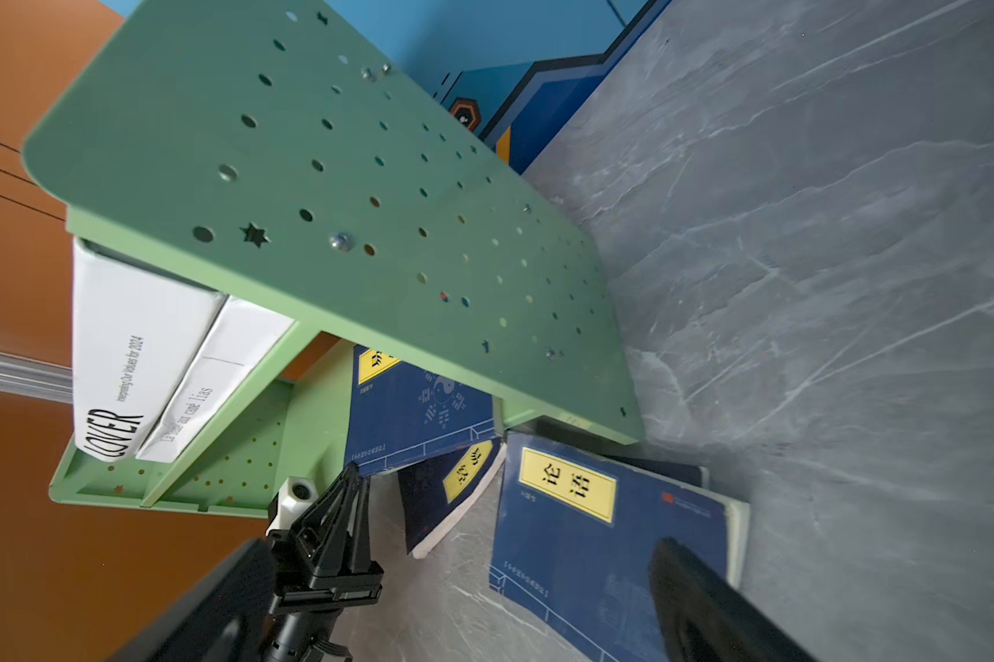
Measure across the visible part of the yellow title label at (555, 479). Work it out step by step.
Actual span ≈ 8.8 cm
Edge pixels: (520, 466), (614, 501)
Span in pixels = √((614 − 520)² + (501 − 466)²) = 100 px
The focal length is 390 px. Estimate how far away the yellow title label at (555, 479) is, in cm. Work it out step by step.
Distance from the camera = focal length × actual span ÷ span in pixels = 390 × 8.8 ÷ 100 = 34.3 cm
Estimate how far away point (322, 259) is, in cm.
16.1
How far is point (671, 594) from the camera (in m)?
0.09
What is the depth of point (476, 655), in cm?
37.2
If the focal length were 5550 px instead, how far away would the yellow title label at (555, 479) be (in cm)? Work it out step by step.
Distance from the camera = focal length × actual span ÷ span in pixels = 5550 × 8.8 ÷ 100 = 488.4 cm
